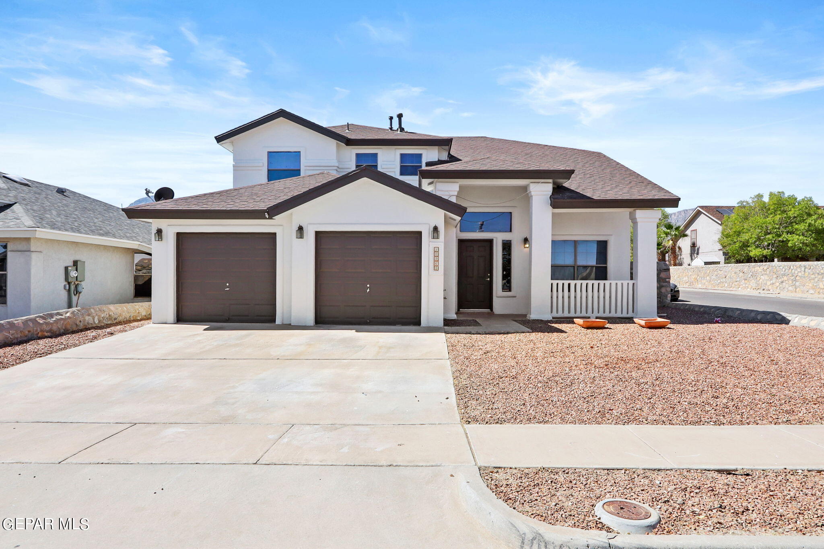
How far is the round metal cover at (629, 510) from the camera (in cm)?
310.0
